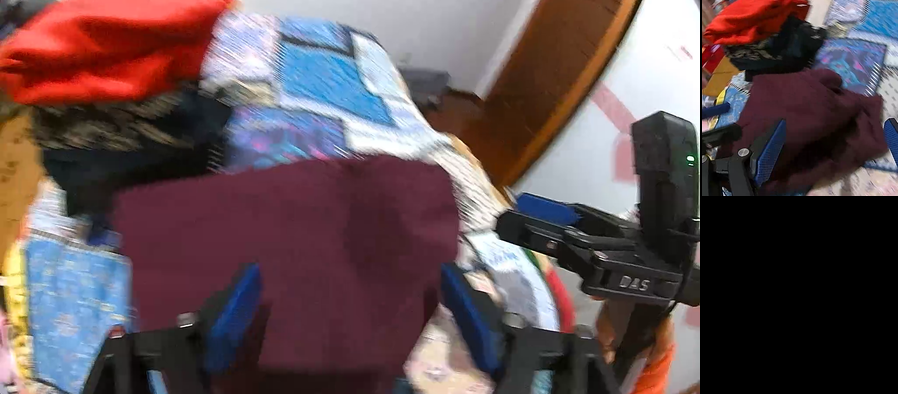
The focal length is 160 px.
Query: how far is it the red garment at (x=753, y=15) to the point at (x=756, y=13)
Measure in centimetres. Digits only.
Result: 1.0
Query: how far is it the point at (x=846, y=76) to the point at (x=730, y=99)
Measure in centimetres. Digits only.
Result: 40.4
Query: how far is it the point at (x=742, y=101) to the point at (x=853, y=56)
Measure in centimetres. Digits only.
Result: 38.1
